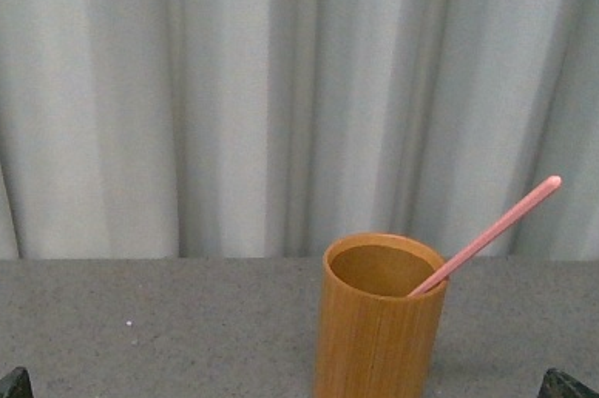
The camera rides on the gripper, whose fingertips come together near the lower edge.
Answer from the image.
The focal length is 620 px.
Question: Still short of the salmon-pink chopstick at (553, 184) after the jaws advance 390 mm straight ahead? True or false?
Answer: false

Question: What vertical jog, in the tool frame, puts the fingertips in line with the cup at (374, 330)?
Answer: 169 mm down

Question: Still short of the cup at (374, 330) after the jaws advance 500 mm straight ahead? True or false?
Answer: false

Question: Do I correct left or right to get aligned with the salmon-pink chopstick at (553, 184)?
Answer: right

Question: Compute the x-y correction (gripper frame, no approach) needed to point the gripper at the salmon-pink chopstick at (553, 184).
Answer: 168 mm right, then 65 mm down

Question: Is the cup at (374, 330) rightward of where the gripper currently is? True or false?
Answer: true

